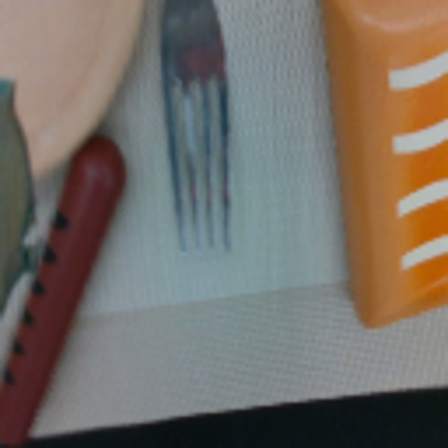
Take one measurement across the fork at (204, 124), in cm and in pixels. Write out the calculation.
True span: about 2.3 cm
Opposite edges: (171, 126), (227, 124)
Apparent span = sqrt((227 - 171)^2 + (126 - 124)^2) = 56 px
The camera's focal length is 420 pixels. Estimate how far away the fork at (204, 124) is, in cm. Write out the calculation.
Depth = focal length * true span / apparent span = 420 * 2.3 / 56 = 17.2 cm
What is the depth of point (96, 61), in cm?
15.5
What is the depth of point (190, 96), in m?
0.173
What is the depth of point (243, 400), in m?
0.210
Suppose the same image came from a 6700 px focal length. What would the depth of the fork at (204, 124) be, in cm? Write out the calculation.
Depth = focal length * true span / apparent span = 6700 * 2.3 / 56 = 275.2 cm
